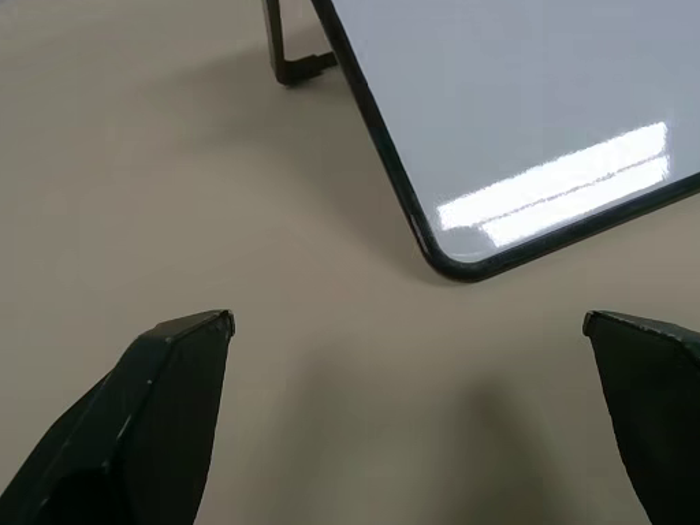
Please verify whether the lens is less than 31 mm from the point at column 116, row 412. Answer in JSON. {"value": false}
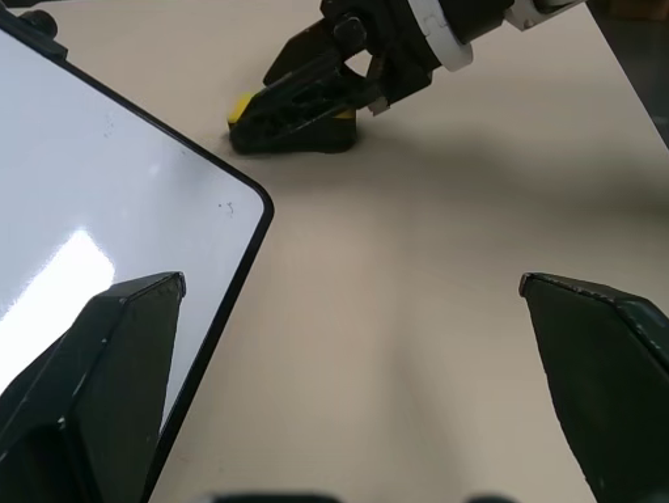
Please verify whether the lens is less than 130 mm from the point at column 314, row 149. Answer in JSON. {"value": false}
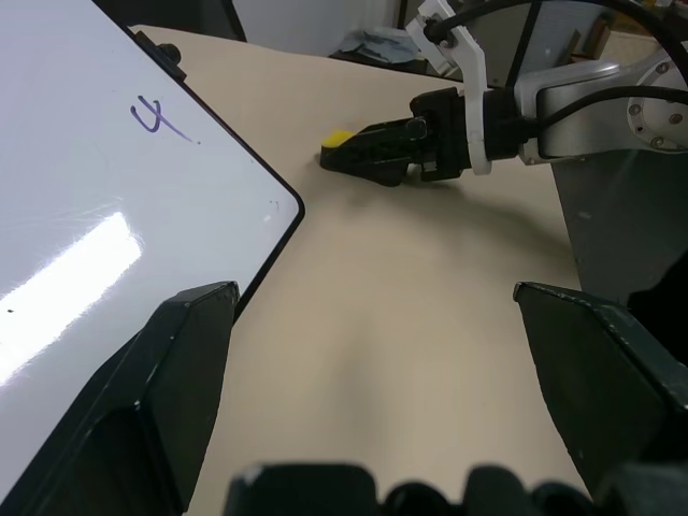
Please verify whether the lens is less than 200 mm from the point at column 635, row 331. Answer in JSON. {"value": true}
